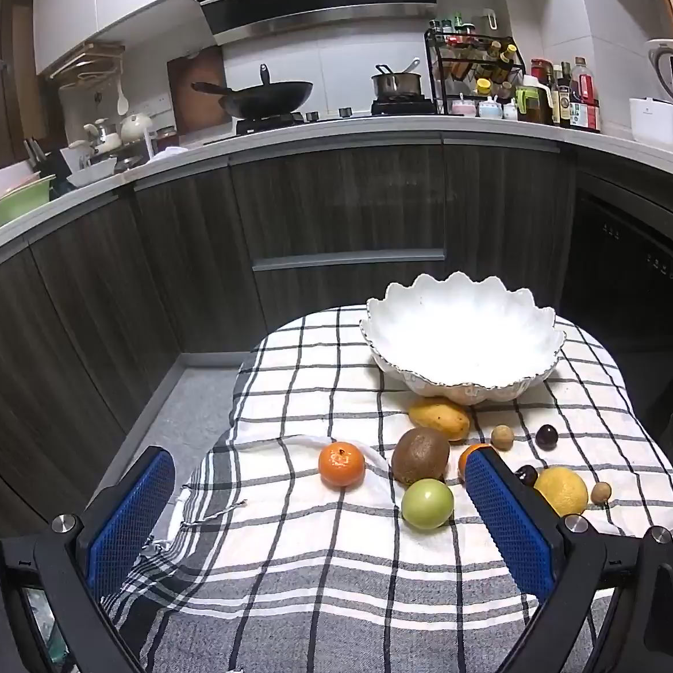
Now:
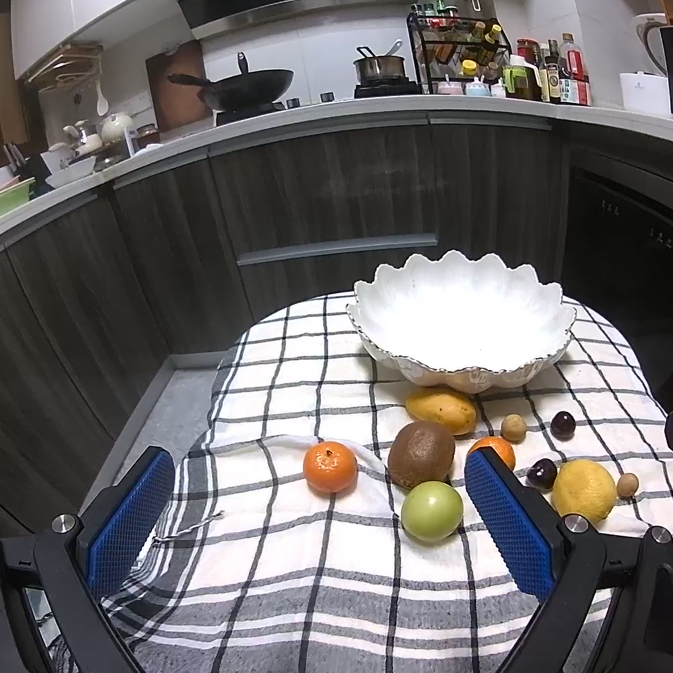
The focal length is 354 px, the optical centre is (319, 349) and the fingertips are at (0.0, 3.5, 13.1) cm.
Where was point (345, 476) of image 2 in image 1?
[354, 472]
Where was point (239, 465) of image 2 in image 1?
[260, 460]
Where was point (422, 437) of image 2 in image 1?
[422, 441]
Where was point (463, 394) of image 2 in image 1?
[459, 405]
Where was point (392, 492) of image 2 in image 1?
[394, 487]
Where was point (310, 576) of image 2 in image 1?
[321, 557]
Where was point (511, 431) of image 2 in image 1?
[500, 439]
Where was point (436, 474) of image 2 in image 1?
[432, 473]
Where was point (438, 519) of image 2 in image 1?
[432, 511]
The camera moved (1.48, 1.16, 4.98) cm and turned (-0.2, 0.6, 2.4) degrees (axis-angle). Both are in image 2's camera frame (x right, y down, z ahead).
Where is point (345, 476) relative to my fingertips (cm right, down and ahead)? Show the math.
Same point in image 1: (354, 472)
Lens distortion: too large to triangulate
Estimated depth ≈ 29.1 cm
Right of the camera ≈ 2.2 cm
Down from the camera ≈ 10.9 cm
Offset = (right, down, depth) - fingertips = (2.2, 10.9, 29.1) - (0.0, 3.5, 13.1) = (2.2, 7.4, 16.0) cm
Between the fingers? no
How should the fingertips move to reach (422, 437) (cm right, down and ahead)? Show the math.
Same point in image 1: (422, 441)
Lens distortion: small
Corrected for the turn = (422, 441) rotated by (0.2, -0.6, -2.4) degrees = (422, 435)
Disparity in y = 435 - 437 = -2 px, too small to triangulate
Estimated depth ≈ 28.3 cm
Right of the camera ≈ 8.6 cm
Down from the camera ≈ 7.4 cm
Offset = (right, down, depth) - fingertips = (8.6, 7.4, 28.3) - (0.0, 3.5, 13.1) = (8.6, 3.9, 15.2) cm
Between the fingers? no
